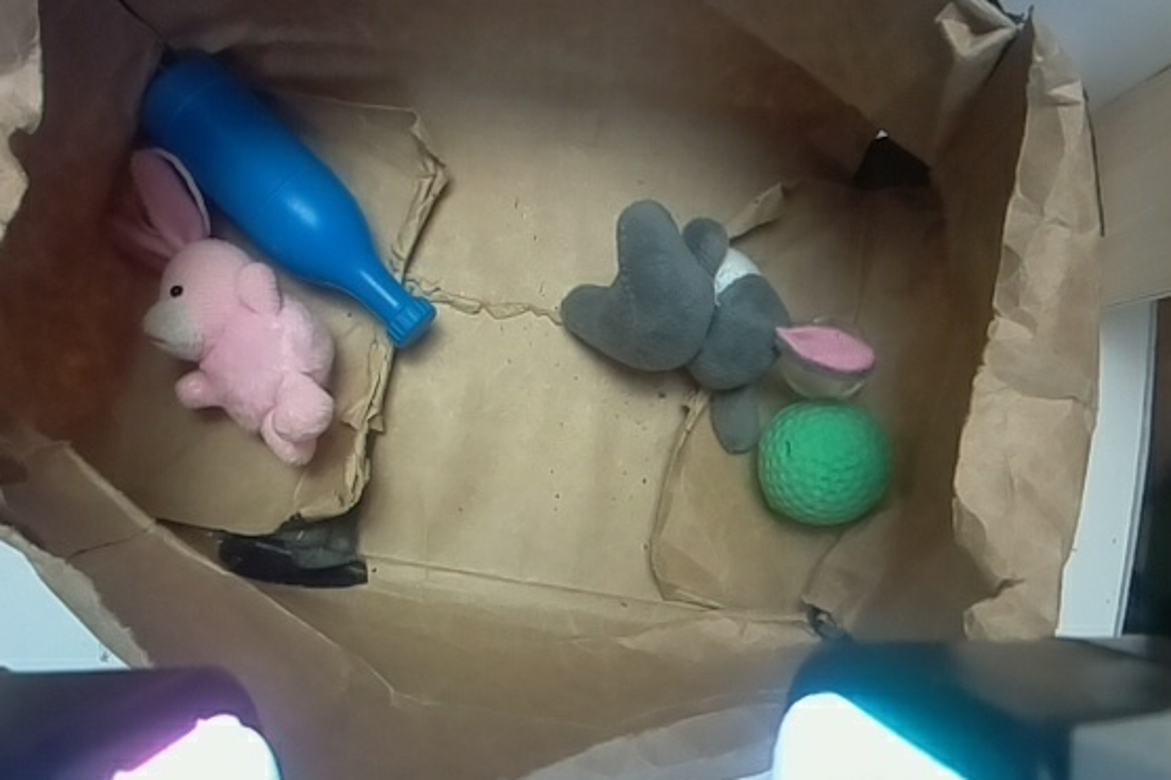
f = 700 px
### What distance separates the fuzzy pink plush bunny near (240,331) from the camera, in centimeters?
21.6 centimeters

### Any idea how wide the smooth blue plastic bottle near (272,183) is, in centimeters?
3.5 centimeters

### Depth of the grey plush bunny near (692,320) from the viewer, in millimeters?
196 millimeters

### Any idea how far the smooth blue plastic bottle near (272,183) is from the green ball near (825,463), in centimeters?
19.5 centimeters

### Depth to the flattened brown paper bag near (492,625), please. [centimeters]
23.1 centimeters

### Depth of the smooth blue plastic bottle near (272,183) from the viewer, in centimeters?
21.9 centimeters

